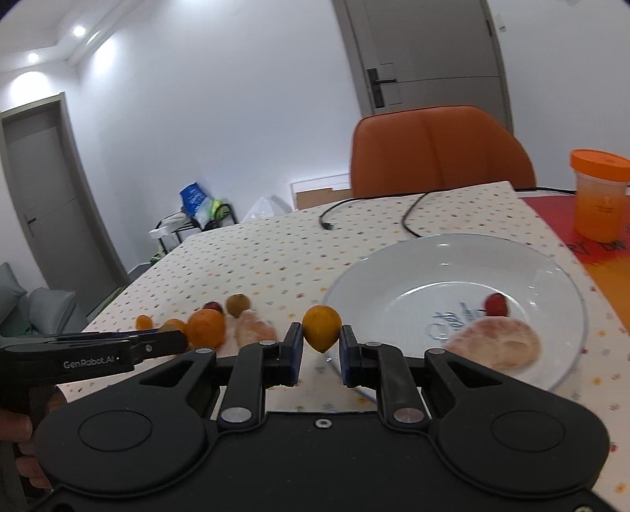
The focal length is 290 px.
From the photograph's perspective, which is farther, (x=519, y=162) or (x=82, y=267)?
(x=82, y=267)

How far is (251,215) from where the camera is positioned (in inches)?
69.15

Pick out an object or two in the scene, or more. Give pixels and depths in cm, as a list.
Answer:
- peeled pinkish fruit [496,344]: 17.1 cm
- white plate [433,272]: 27.4 cm
- small yellow-orange fruit [321,328]: 13.1 cm
- small red fruit [497,304]: 19.9 cm

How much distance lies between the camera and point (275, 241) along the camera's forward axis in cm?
48.0

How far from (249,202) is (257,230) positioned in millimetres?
1500

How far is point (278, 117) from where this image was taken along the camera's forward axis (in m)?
1.632

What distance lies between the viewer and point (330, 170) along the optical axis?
1739 millimetres

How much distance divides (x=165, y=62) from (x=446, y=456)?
93.65 inches

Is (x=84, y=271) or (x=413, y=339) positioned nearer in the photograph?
(x=413, y=339)

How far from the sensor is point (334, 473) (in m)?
0.041

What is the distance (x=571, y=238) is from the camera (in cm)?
28.5

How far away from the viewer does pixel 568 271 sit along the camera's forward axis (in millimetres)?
227

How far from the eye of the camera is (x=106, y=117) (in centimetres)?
181.0

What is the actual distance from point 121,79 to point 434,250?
2.646m

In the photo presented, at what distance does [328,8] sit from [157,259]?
7.084 feet

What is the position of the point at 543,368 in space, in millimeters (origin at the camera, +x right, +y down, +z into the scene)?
(141, 69, 140)

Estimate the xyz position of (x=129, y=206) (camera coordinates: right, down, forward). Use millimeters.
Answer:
(-1763, -494, 2221)

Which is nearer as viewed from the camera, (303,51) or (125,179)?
(303,51)
